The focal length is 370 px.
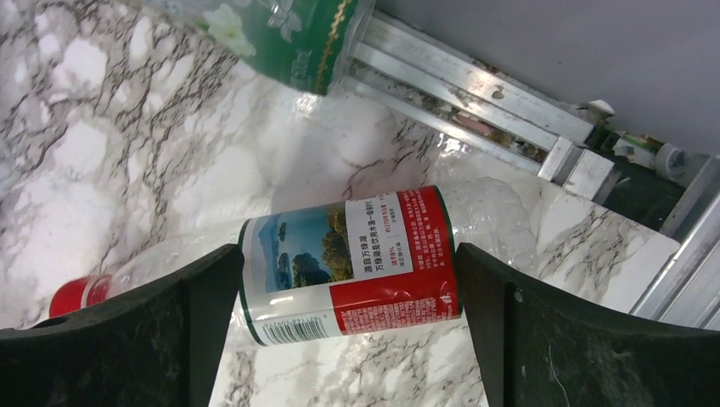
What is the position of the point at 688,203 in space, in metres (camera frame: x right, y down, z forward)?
(0.193, -0.001, 0.216)

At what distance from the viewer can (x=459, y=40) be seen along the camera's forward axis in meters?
0.189

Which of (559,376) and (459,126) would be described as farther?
(459,126)

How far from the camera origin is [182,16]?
0.146m

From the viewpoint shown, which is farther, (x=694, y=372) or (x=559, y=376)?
(x=559, y=376)

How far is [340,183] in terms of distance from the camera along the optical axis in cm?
20.2

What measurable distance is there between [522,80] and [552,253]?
0.100 m

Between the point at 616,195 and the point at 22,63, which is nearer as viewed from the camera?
the point at 22,63

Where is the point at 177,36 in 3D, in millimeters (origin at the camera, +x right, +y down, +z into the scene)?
(-92, -84, 181)

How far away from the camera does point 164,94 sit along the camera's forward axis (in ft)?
0.619

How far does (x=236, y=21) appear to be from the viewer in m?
0.137

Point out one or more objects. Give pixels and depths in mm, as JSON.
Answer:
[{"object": "green bottle", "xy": [280, 38], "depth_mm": 134}, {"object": "table", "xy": [102, 144], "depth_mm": 195}, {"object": "metal rail", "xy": [475, 85], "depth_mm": 199}, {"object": "red-label bottle", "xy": [374, 246], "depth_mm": 149}]

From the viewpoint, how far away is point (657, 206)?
221mm

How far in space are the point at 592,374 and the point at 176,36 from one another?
0.210 m

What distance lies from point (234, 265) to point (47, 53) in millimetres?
153

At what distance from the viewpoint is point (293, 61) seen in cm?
14.0

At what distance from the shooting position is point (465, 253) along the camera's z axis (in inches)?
5.27

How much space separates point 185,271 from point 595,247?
0.711ft
